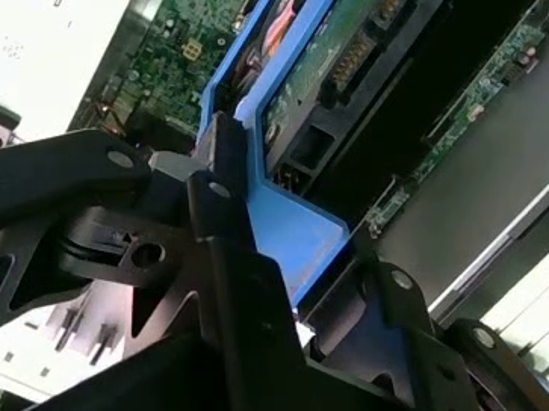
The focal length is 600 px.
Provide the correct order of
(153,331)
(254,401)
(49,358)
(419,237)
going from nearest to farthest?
(254,401), (153,331), (419,237), (49,358)

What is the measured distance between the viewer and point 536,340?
59.5cm

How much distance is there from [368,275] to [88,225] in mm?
60

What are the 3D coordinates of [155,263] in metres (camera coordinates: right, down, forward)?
(-0.022, 0.011, 0.107)

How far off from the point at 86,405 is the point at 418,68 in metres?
0.094

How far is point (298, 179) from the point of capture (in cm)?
13.8

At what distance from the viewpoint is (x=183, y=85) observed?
0.445 m

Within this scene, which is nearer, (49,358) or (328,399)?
(328,399)

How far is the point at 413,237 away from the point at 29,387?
43.4 cm

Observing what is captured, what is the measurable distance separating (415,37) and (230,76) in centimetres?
10.9

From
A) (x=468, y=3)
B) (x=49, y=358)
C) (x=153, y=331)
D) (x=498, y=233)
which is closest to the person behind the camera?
(x=153, y=331)

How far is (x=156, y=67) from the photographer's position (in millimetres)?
438

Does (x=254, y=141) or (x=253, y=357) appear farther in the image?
(x=254, y=141)

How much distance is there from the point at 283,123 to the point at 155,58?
1.044 feet

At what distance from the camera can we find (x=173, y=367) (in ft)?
0.252

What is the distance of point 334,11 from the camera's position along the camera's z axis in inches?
5.58

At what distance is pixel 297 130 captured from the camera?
0.436 feet

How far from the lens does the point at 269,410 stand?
71 millimetres

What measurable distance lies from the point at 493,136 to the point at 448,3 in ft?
1.091

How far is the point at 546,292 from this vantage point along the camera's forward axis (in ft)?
1.861

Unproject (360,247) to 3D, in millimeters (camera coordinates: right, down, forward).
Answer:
(20, 10, 138)

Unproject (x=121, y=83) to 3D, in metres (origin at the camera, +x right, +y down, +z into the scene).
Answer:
(-0.114, -0.091, 0.444)

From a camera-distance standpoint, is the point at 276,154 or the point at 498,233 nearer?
the point at 276,154
